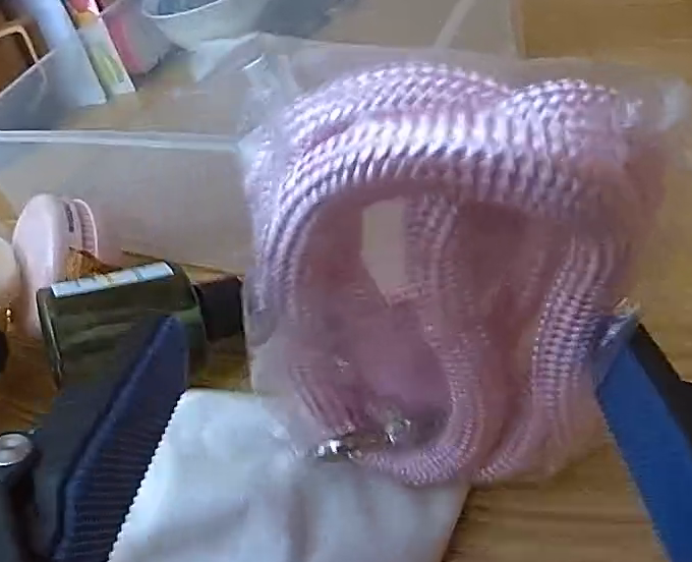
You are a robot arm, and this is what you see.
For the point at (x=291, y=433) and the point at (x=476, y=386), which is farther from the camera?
the point at (x=291, y=433)
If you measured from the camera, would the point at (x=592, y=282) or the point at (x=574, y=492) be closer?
the point at (x=592, y=282)
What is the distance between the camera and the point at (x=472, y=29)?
8.6 inches
